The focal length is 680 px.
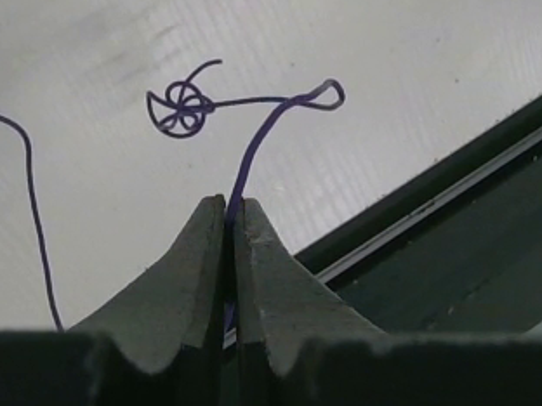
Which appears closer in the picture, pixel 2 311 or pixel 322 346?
pixel 322 346

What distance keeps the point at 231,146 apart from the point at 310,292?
0.24 metres

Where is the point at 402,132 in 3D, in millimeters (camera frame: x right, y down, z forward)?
(71, -38, 371)

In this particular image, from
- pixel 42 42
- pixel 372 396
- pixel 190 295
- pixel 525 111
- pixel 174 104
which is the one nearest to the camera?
pixel 372 396

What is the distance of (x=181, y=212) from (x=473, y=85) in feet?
0.58

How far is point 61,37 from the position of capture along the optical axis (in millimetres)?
271

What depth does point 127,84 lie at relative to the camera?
292 millimetres

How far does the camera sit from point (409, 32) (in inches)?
13.53

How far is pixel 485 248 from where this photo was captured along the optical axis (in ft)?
1.43

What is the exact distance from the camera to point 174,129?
1.023ft

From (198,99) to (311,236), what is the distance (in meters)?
0.11

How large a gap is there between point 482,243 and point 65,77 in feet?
0.91

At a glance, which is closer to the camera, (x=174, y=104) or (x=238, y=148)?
(x=174, y=104)

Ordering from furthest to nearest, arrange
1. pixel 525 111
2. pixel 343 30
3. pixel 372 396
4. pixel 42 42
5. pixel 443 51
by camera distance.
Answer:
pixel 525 111 → pixel 443 51 → pixel 343 30 → pixel 42 42 → pixel 372 396

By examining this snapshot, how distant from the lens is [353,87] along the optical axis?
0.34 m

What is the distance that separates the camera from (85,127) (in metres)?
0.29

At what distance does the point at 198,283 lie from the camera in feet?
0.32

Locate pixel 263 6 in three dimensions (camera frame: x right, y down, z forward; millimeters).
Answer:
(-4, -89, 303)

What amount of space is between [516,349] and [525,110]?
0.40m

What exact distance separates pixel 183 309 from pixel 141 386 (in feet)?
0.14

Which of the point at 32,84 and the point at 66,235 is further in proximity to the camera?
the point at 66,235

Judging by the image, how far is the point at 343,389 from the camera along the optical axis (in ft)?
0.11

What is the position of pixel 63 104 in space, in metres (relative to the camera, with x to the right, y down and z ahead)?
(-0.089, -0.042, 0.284)
